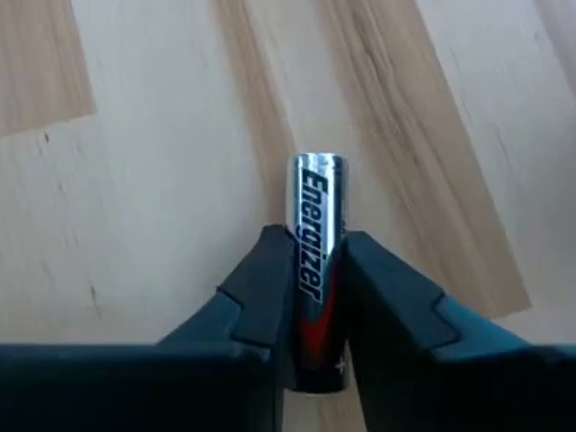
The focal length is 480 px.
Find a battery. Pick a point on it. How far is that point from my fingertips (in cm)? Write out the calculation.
Where the fingertips would meet: pixel (319, 259), depth ≈ 11.0 cm
Battery: pixel (318, 169), depth ≈ 8.6 cm
Ahead = object depth - fingertip depth = 8.6 - 11.0 = -2.4 cm
Right of the fingertips ≈ -0.2 cm
Down from the fingertips ≈ -2.0 cm
Total distance = √(ahead² + right² + down²) = √((-2.4)² + (-0.2)² + (-2.0)²) = 3.1 cm
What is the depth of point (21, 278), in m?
0.090
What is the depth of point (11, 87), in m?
0.095
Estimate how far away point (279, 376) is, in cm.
7.1
